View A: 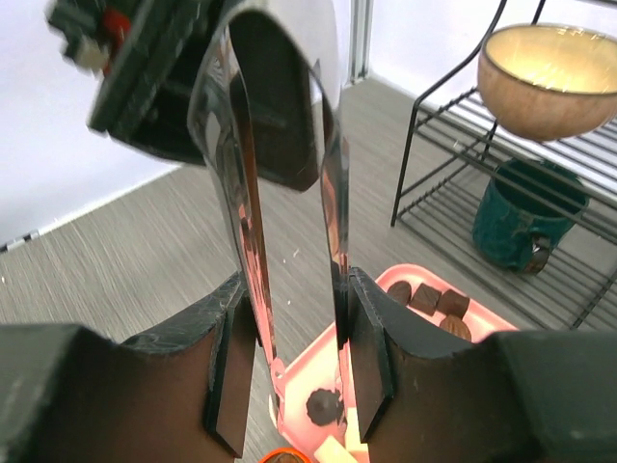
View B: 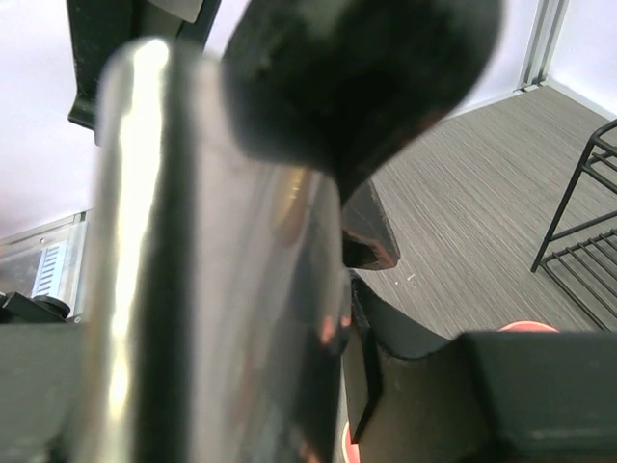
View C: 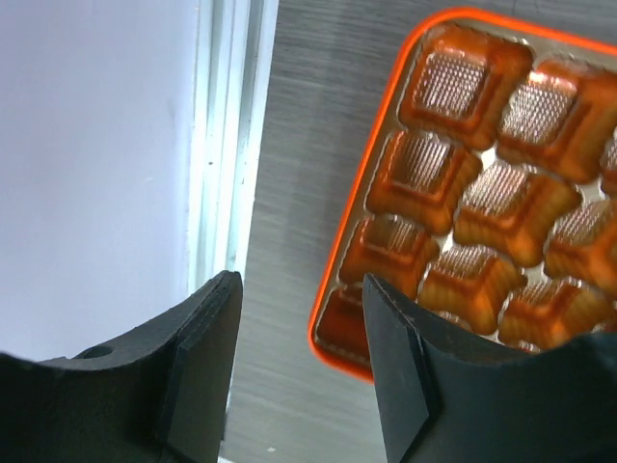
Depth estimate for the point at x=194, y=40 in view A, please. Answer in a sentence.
Along the camera's viewing axis, the point at x=194, y=40 in view A is 9.7 cm out.
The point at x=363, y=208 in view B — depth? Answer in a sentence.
The distance between the lens and the point at x=363, y=208 in view B is 8.6 cm.
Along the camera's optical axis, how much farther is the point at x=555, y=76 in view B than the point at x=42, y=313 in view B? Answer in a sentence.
The extra depth of the point at x=555, y=76 in view B over the point at x=42, y=313 in view B is 31.1 cm.
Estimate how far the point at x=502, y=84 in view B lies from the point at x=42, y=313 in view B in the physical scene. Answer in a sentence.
The distance from the point at x=42, y=313 in view B to the point at x=502, y=84 in view B is 73.5 cm.
